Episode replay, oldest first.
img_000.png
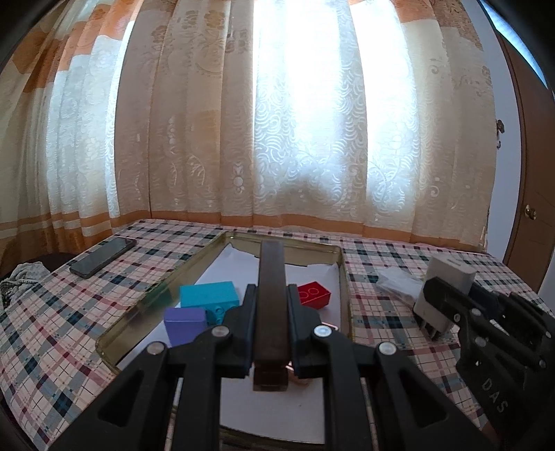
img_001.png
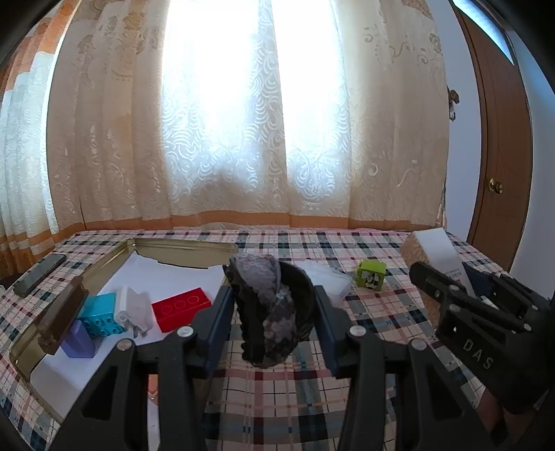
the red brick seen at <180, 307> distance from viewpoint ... 0.202 m.
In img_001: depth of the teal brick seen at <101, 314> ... 0.157 m.
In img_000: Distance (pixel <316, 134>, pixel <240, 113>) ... 0.180 m.
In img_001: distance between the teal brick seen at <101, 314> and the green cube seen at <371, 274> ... 0.341 m.
